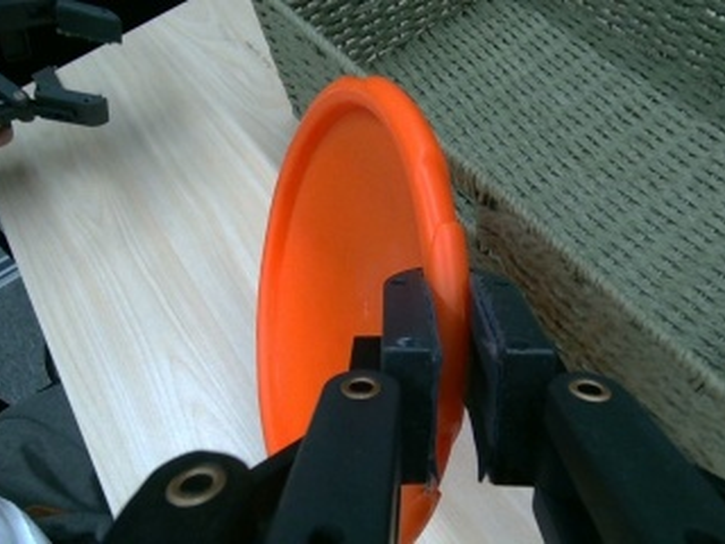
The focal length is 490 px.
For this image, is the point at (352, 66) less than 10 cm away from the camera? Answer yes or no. No
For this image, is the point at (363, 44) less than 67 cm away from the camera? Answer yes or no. Yes
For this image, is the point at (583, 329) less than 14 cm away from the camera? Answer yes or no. No
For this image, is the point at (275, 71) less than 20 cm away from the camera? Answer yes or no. No
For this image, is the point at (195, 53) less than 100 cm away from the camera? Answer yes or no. Yes
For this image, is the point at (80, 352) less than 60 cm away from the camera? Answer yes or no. Yes
